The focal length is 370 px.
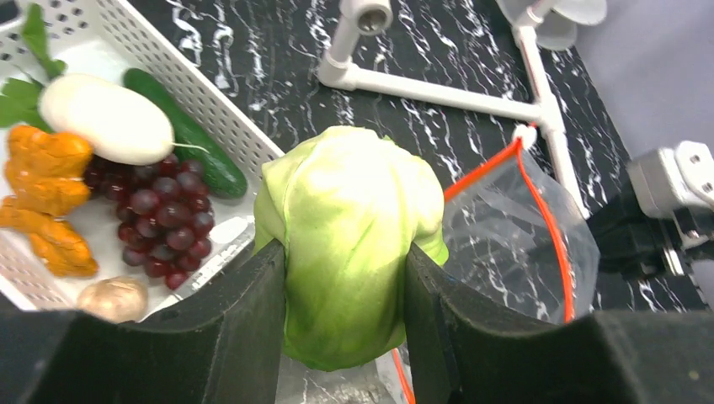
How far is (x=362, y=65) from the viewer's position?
498 millimetres

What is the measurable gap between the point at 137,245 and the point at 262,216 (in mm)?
195

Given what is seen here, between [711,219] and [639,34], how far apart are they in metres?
0.521

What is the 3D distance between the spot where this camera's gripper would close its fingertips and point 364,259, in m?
0.033

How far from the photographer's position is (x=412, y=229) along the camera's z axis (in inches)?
4.99

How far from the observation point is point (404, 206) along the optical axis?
12.5 centimetres

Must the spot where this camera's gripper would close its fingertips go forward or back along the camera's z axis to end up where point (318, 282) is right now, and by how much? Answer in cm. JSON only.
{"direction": "back", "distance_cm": 3.0}

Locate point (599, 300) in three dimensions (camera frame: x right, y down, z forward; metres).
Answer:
(0.364, 0.138, 0.524)

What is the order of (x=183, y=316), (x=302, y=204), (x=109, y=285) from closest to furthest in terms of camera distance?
(x=183, y=316) < (x=302, y=204) < (x=109, y=285)

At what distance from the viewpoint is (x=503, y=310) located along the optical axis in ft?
0.262

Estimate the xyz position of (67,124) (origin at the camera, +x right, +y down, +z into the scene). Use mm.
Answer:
(-188, -54, 239)

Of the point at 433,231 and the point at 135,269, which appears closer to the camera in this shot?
the point at 433,231

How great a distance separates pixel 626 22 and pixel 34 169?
853 millimetres

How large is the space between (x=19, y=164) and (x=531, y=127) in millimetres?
605

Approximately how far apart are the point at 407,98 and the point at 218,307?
475 mm

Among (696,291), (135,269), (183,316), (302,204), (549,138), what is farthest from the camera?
(696,291)

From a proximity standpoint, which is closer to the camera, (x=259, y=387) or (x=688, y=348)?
(x=688, y=348)

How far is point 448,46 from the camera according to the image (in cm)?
57.9

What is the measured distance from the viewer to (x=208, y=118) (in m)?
0.320

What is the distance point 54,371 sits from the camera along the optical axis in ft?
0.110

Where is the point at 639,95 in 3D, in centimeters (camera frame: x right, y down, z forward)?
(51.4, -19.6, 63.8)

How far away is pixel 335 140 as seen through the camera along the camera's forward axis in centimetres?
13.1

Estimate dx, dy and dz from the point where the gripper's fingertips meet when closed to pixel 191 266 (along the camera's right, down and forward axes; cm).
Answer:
(-12.1, 2.9, 13.2)

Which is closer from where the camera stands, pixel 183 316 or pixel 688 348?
pixel 688 348

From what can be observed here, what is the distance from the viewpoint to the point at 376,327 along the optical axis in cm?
12.7

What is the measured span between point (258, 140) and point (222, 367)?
0.848ft

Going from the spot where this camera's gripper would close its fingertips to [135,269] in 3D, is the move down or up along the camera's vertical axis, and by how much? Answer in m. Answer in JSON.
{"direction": "down", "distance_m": 0.036}
